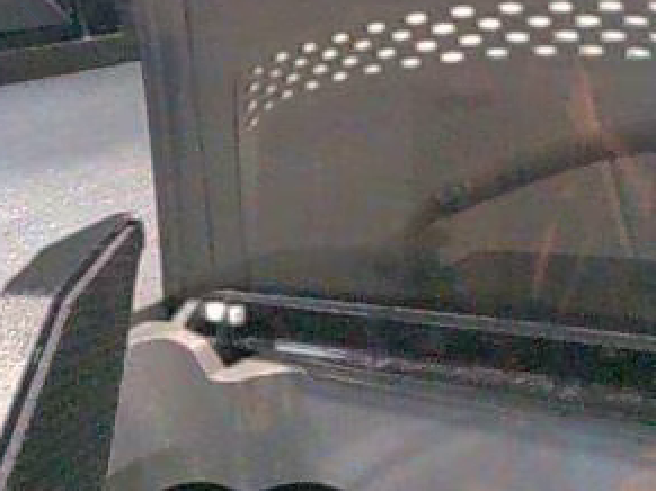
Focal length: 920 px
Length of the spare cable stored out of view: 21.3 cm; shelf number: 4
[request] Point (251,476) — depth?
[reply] 50.2 centimetres.
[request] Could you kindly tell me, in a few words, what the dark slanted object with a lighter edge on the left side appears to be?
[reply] A gripper finger
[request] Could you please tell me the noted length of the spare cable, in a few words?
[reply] 21.3 cm
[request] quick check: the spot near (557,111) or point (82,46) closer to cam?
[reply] The spot near (557,111).
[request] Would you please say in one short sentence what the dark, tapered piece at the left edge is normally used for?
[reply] It is normally used to grip and hold objects.
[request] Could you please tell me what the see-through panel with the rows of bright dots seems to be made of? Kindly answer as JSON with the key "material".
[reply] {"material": "glass or clear plastic"}
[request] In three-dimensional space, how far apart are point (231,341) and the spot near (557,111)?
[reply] 22.5 centimetres.
